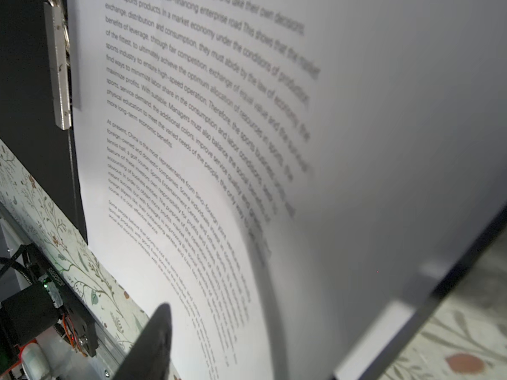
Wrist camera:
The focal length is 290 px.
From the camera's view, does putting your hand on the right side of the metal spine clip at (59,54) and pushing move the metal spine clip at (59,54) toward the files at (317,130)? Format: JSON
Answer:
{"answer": "no"}
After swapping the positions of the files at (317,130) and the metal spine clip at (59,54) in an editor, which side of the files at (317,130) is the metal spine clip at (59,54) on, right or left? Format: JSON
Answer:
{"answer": "right"}
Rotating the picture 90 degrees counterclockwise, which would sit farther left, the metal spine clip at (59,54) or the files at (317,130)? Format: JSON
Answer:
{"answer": "the metal spine clip"}
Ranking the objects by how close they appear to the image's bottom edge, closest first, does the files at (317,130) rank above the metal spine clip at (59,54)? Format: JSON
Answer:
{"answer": "yes"}
